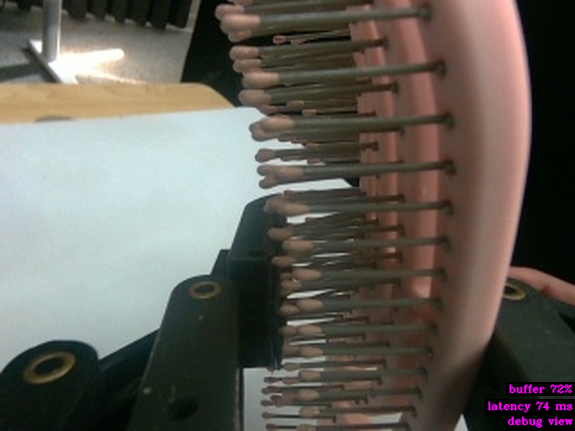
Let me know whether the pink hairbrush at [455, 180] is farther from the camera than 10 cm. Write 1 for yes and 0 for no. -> 0
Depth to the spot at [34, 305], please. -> 22.5 cm.
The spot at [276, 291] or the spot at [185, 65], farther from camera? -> The spot at [185, 65].
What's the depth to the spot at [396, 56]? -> 6.0 cm.
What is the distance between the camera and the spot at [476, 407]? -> 6.7 cm.
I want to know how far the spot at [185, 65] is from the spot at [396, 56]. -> 146.9 cm.
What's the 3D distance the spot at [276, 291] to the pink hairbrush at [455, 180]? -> 4.1 cm.
